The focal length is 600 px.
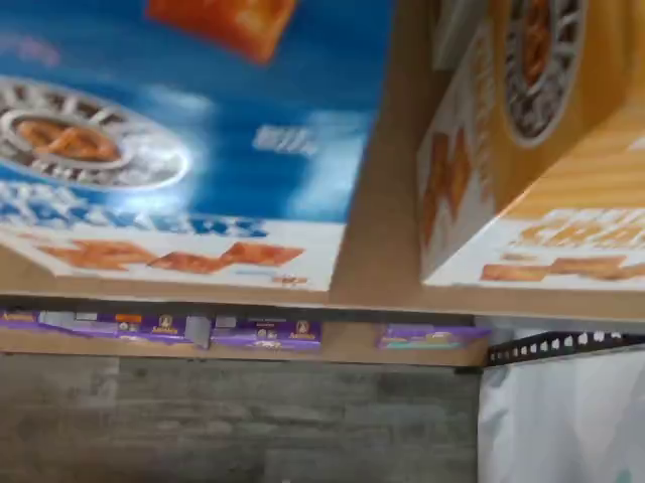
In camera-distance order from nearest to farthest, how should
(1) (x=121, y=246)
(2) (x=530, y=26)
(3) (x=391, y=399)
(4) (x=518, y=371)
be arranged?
(2) (x=530, y=26)
(1) (x=121, y=246)
(4) (x=518, y=371)
(3) (x=391, y=399)

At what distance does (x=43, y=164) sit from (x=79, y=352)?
889mm

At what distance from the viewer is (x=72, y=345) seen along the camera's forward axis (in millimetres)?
961

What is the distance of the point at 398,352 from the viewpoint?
971 mm

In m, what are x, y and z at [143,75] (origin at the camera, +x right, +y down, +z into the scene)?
(-0.035, -0.033, 0.114)

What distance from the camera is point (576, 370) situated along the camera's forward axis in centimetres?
95.0

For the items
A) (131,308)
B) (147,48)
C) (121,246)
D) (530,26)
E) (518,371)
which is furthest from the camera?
(518,371)

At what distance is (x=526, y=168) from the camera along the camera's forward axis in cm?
16.4

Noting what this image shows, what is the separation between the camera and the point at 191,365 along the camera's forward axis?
1.029 meters

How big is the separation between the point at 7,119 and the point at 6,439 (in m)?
1.026

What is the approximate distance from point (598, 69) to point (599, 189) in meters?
0.046

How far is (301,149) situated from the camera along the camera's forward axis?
0.440ft

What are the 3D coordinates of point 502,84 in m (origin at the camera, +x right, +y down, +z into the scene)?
(0.052, -0.051, 0.185)

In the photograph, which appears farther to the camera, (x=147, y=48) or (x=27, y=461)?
(x=27, y=461)

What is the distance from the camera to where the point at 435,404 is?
1030mm

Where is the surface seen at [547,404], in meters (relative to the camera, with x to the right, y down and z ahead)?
(0.346, 0.242, 0.976)

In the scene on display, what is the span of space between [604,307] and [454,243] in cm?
12.2

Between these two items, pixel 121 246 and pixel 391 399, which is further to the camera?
pixel 391 399

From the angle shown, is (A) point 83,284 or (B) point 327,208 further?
(A) point 83,284

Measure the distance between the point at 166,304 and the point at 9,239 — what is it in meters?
0.115

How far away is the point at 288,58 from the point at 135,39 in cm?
2.9

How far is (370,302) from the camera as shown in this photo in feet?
1.049

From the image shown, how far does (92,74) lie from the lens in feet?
0.379
